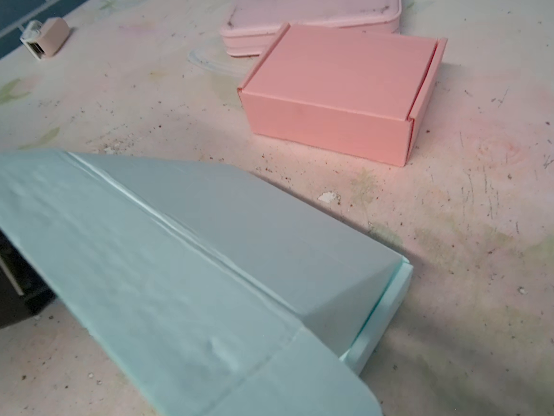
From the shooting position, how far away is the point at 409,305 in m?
0.194

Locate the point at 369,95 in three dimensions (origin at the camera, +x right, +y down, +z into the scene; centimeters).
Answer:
(7.4, -8.1, 25.2)

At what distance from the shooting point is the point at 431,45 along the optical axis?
0.272 m

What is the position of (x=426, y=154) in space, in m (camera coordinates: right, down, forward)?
(0.126, -0.041, 0.260)

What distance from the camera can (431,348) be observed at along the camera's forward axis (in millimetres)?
177

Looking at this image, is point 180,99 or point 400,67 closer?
point 400,67

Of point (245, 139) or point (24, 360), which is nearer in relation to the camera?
point (24, 360)

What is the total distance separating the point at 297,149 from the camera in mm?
297

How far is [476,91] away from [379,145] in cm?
12.2

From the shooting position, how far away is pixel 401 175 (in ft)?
0.833

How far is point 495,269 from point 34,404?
313 mm

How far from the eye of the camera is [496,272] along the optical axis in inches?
7.56

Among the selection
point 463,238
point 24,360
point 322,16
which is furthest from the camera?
point 322,16

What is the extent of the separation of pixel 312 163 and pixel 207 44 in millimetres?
259

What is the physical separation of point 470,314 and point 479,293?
0.050ft

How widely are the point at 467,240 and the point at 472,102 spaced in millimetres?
140

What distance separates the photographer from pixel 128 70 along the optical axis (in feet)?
1.479

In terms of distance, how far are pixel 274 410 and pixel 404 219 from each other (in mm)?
191

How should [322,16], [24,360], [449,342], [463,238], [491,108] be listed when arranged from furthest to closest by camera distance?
[322,16] → [491,108] → [24,360] → [463,238] → [449,342]

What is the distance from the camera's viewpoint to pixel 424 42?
277 millimetres

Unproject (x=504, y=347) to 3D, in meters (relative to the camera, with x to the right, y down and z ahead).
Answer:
(0.132, 0.075, 0.167)

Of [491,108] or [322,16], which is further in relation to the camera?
[322,16]

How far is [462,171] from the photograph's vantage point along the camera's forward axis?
24.2cm
